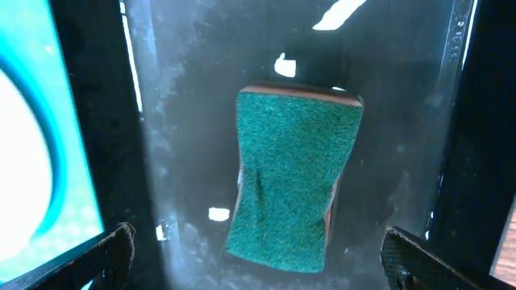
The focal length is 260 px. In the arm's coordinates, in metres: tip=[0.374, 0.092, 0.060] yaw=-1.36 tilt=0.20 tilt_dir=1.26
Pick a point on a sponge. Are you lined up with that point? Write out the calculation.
Sponge: at (294, 177)
Going straight down, the gripper lands at: (269, 190)
Offset right in the picture ~ 0.012 m
Offset up in the picture ~ 0.010 m
Picture right, in the arm's axes = (cos(yaw), sin(yaw)) = (cos(-1.36), sin(-1.36)) = (0.209, -0.978)
Picture up, in the arm's axes = (-sin(yaw), cos(yaw)) = (0.978, 0.209)
Move = offset right * picture right + offset up * picture up = 0.012 * (0.209, -0.978) + 0.010 * (0.978, 0.209) = (0.012, -0.010) m
Goal = tip + move = (0.374, 0.092) + (0.012, -0.010) = (0.386, 0.082) m
Length of the move = sqrt(0.012**2 + (-0.010)**2) = 0.016 m
Lined up (within 0.02 m)? 0.016 < 0.02, so yes
